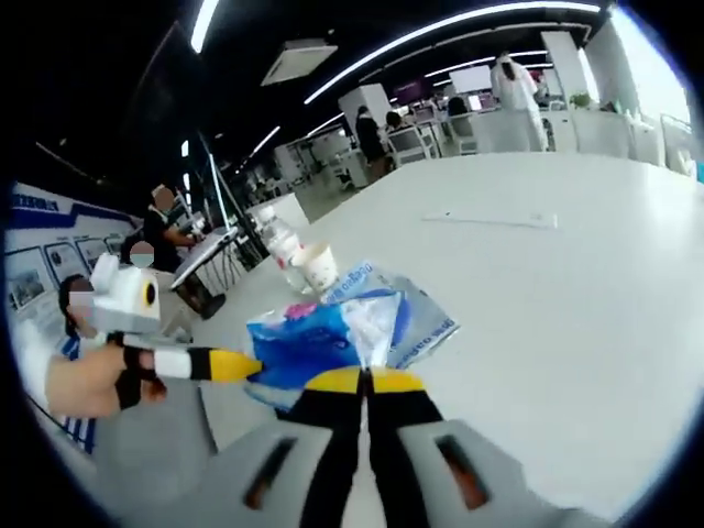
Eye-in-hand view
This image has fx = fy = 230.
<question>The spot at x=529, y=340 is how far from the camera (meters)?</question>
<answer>About 0.182 meters</answer>
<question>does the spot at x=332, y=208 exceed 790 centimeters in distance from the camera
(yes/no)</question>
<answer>No</answer>
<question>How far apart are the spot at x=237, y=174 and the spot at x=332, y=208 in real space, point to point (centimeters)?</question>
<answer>About 294.5 centimeters</answer>
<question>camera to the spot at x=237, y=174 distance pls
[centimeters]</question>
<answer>About 466.3 centimeters</answer>
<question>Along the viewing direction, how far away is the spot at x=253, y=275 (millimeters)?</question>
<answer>About 654 millimeters</answer>
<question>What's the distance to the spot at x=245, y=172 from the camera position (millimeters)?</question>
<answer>About 4749 millimeters</answer>
